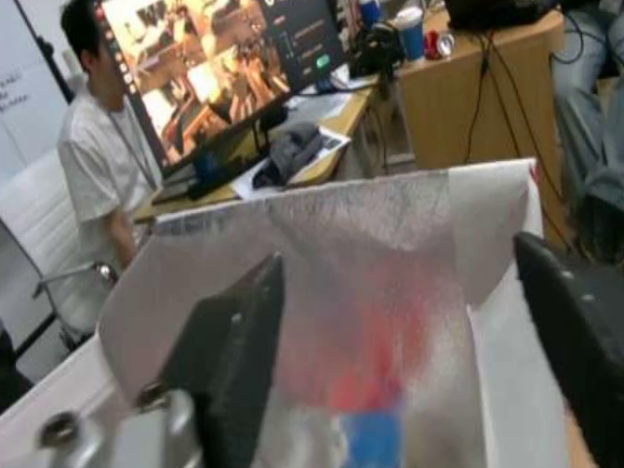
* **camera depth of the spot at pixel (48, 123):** 251.6 centimetres
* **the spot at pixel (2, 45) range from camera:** 236.5 centimetres
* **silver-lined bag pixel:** (333, 254)
